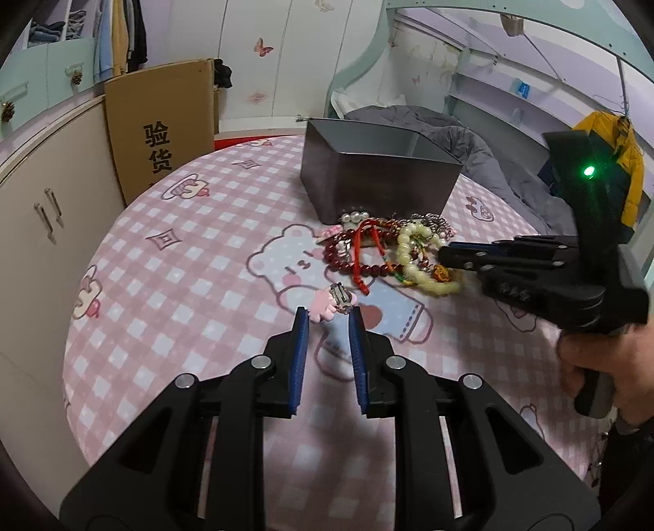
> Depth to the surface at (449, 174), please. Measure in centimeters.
approx. 21.7 centimeters
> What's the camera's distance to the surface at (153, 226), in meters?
approx. 0.178 meters
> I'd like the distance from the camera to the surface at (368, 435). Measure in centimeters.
approx. 10.1 centimeters
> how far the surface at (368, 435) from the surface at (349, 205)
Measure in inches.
approx. 6.7 inches
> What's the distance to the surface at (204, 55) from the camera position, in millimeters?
approx. 1012 millimeters
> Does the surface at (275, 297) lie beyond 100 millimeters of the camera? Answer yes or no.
yes
